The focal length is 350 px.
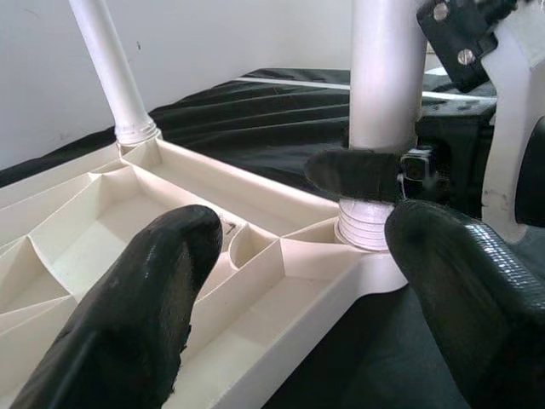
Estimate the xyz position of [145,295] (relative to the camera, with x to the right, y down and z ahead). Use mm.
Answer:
(-24, 16, 62)

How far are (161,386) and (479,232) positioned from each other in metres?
0.070

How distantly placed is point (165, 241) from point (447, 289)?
0.059 meters

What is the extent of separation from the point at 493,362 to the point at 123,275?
0.068 meters

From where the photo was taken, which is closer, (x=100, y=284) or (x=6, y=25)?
(x=100, y=284)

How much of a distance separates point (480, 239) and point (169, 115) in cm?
66.6

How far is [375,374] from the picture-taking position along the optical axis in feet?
0.639

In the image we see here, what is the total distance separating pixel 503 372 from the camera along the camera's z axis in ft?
0.200

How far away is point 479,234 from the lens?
7.1 cm

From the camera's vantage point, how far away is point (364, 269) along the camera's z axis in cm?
21.8

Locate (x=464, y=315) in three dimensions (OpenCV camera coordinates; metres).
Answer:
(0.035, 0.021, 0.066)

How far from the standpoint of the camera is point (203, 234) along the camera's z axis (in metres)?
0.089

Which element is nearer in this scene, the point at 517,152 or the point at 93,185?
the point at 517,152

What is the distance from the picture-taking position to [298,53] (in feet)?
2.901

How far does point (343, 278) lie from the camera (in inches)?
8.10

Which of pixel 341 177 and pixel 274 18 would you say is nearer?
pixel 341 177

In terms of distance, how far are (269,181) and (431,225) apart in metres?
0.222

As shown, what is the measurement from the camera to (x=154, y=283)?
0.065 meters

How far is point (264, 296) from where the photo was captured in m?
0.228

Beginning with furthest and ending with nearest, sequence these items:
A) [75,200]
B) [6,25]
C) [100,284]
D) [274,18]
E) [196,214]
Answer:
[274,18], [6,25], [75,200], [196,214], [100,284]

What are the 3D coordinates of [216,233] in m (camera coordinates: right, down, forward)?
(-0.017, 0.008, 0.096)

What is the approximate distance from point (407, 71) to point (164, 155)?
1.051 feet

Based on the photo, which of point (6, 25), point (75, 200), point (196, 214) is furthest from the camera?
point (6, 25)
